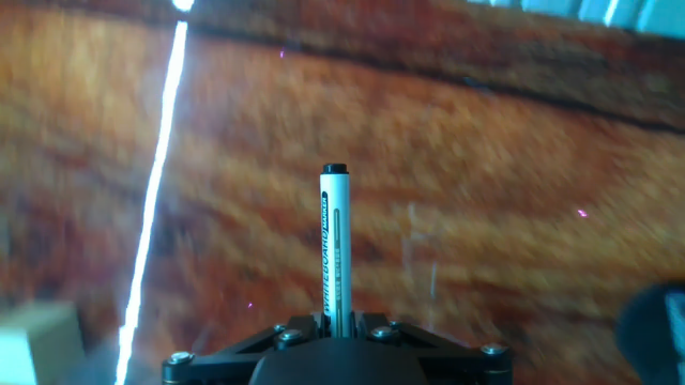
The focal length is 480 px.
1. How far is pixel (x=476, y=157) from me, looking through this camera?
37.7 centimeters
2. Camera-to-pixel (x=589, y=111) range?
35.2 centimeters
3. What's the as-the-crow-flies distance from pixel (x=533, y=278) to the pen located at (x=334, y=241)?
28.5 centimeters
4. Looking at this photo, what's the depth of the pen located at (x=334, y=241)?
15.7 centimeters
5. Depth reading at pixel (x=533, y=278)?
38.9 centimeters
6. Need to know the nearer one: pixel (x=593, y=261) or pixel (x=162, y=219).
pixel (x=593, y=261)
7. I'd like the distance from the camera to pixel (x=355, y=99).
38.6 centimeters
8. How far is pixel (x=537, y=241) from me, looking through this camera?
38.1 centimeters
